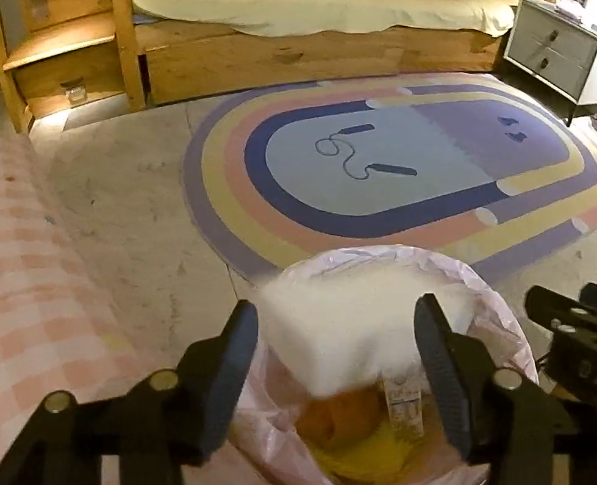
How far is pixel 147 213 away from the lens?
2.635 feet

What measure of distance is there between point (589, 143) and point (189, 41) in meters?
1.53

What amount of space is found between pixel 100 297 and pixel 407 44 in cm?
139.3

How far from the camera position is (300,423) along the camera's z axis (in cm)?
39.9

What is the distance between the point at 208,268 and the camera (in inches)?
27.91

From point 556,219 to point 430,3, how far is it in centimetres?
92.6

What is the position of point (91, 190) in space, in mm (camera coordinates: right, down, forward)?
(-533, -124, 851)

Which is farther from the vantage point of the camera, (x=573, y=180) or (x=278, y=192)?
(x=573, y=180)

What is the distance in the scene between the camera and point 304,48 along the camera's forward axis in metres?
1.13

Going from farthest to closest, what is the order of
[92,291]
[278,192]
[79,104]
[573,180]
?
1. [79,104]
2. [573,180]
3. [278,192]
4. [92,291]

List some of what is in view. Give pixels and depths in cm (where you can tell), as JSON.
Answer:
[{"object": "pink checked cloth", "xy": [2, 264]}, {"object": "pink bag", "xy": [489, 307], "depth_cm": 33.3}]

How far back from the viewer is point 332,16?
1.07 metres

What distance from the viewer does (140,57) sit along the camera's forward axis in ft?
3.33

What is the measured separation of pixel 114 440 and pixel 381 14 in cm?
137.7

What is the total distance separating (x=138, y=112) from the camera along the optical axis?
1.11 m

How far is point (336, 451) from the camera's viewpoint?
0.38m

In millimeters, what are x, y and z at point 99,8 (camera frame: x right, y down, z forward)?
(-784, -860, 1076)

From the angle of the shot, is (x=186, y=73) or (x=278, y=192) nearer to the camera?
(x=278, y=192)
